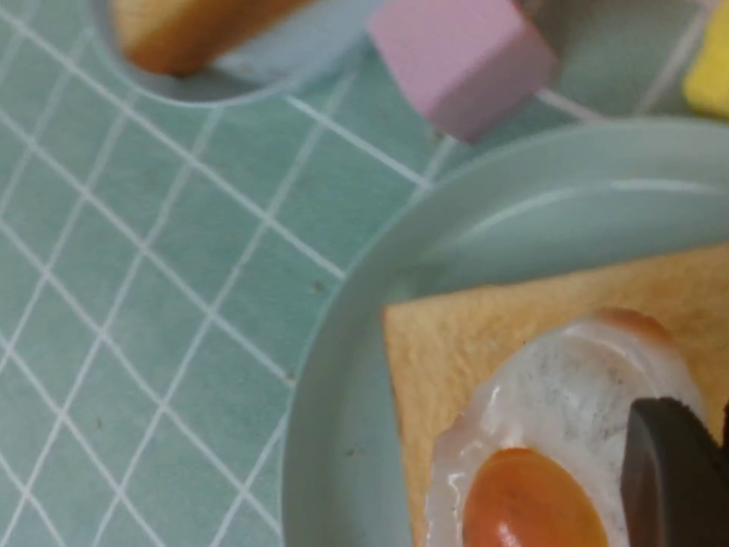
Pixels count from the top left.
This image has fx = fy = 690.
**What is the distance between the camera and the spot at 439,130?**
about 22.0 centimetres

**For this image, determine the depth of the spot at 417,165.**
about 22.3 centimetres

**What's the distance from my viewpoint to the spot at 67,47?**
about 34.2 centimetres

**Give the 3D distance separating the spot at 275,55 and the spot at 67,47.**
about 14.2 centimetres

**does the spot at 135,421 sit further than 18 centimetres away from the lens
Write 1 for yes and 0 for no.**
1

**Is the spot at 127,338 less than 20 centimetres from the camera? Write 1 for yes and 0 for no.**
0

